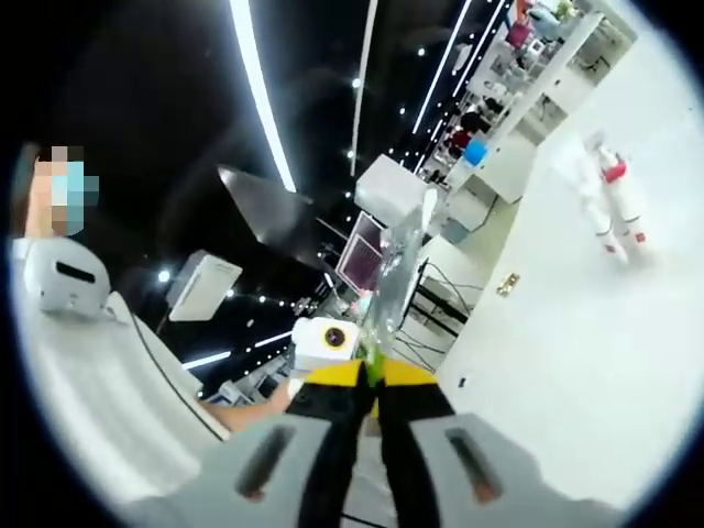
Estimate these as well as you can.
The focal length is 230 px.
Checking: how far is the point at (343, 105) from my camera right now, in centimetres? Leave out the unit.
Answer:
283.4
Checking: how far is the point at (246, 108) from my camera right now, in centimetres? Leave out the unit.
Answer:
163.0
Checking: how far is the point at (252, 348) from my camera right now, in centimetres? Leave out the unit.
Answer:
508.3
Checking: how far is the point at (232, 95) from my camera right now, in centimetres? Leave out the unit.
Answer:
138.4
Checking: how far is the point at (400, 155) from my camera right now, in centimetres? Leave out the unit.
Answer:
507.6
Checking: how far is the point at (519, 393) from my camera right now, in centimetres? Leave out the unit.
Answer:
23.8
